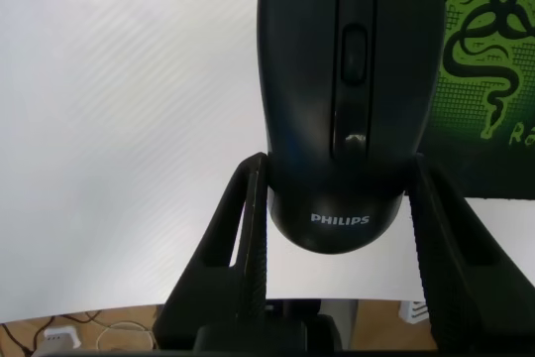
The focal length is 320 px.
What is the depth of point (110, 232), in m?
0.246
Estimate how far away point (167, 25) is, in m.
0.201
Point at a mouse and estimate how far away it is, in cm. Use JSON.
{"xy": [349, 51], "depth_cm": 9.2}
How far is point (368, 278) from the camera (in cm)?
30.1
